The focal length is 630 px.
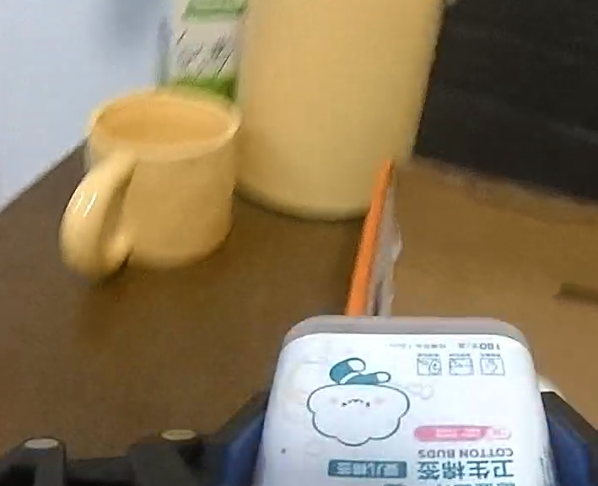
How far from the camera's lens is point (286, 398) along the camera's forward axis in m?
0.125

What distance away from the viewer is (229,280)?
1.240ft

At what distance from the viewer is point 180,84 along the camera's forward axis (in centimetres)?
51.9

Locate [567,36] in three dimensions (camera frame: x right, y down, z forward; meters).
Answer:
(0.219, -0.176, 0.474)

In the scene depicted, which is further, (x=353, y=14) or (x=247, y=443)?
(x=353, y=14)

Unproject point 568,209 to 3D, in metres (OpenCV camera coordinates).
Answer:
(0.166, -0.021, 0.365)

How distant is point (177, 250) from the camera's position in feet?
1.247

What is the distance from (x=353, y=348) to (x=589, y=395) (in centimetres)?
24.7

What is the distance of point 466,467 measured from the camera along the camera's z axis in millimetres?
109

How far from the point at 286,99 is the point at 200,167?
8.8 cm

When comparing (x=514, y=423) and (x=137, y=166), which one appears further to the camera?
(x=137, y=166)

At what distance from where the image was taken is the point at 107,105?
386mm

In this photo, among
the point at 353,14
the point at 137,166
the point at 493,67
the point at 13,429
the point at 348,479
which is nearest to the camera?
the point at 348,479

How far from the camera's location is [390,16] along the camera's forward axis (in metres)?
0.378

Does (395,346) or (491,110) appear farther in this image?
(491,110)

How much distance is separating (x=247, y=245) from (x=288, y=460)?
0.298 meters

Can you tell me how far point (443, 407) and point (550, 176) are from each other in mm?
463

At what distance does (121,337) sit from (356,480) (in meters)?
0.243

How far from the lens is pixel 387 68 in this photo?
0.400 m

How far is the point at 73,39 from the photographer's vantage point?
28.73 inches

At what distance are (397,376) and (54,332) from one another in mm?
253

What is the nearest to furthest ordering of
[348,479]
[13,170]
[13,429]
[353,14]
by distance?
[348,479] < [13,429] < [353,14] < [13,170]

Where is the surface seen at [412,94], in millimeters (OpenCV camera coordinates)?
(77, -104, 427)
